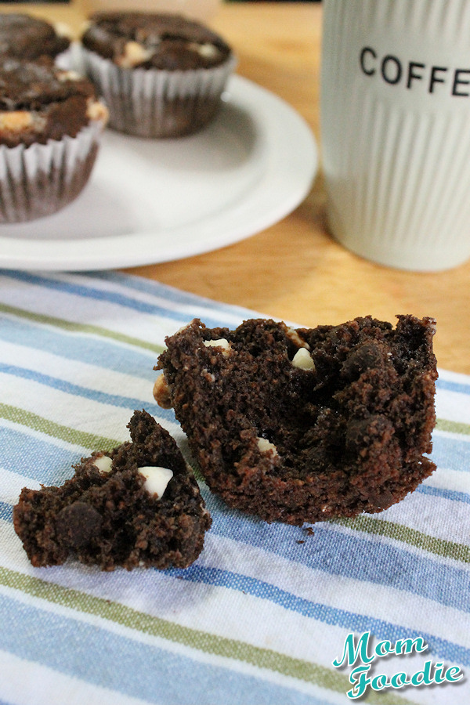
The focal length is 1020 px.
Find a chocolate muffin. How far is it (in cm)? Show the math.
Pixel: (305, 412)
Opposite edges: (157, 400), (434, 421)
Size in the image = √((434 - 157)² + (421 - 400)²) = 278 px
True size ≈ 7.6 cm
Distance = focal length × true size / size in the image = 1020 × 7.6 / 278 = 27.9 cm
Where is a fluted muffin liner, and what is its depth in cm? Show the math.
Pixel: (158, 95)
Opposite edges: (97, 89), (219, 102)
Size in the image = √((219 - 97)² + (102 - 89)²) = 123 px
True size ≈ 5.5 cm
Distance = focal length × true size / size in the image = 1020 × 5.5 / 123 = 45.6 cm
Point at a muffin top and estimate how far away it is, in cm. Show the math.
Pixel: (154, 41)
Opposite edges: (84, 34), (229, 51)
Size in the image = √((229 - 84)² + (51 - 34)²) = 146 px
True size ≈ 6.5 cm
Distance = focal length × true size / size in the image = 1020 × 6.5 / 146 = 45.4 cm
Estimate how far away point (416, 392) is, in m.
0.273
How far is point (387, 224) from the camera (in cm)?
37.1
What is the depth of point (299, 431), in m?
0.285
